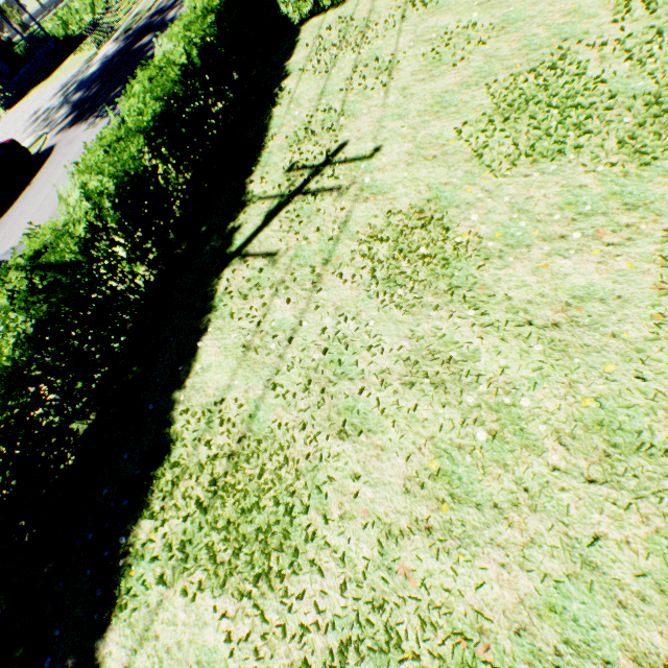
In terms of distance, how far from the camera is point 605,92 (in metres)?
4.90

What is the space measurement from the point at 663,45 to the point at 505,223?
12.2 ft

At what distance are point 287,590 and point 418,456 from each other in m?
1.95

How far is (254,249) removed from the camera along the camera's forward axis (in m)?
6.41

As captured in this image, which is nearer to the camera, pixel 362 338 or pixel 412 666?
pixel 412 666

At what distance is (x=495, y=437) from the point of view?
11.1 ft

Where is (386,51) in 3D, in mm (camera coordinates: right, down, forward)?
(1258, -6736, 7969)

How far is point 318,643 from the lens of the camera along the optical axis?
3.20 metres

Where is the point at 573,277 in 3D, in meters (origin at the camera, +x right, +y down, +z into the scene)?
(2.77, -0.66, 3.86)

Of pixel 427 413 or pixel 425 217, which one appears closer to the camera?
pixel 427 413

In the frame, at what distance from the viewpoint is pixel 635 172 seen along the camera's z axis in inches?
164

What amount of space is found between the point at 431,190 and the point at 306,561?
5376mm

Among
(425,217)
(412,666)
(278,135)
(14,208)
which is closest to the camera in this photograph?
(412,666)

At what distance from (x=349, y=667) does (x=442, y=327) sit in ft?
11.6

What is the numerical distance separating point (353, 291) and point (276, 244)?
210cm

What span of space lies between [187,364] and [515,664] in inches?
212

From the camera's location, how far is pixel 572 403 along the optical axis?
10.8 feet

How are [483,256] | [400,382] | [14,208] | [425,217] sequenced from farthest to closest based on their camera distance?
[14,208]
[425,217]
[483,256]
[400,382]

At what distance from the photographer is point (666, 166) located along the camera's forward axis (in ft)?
13.3

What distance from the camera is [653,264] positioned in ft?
11.8

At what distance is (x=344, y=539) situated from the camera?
353cm

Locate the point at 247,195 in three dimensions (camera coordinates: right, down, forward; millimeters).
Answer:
(-1908, -3065, 7402)

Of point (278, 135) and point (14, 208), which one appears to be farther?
point (14, 208)
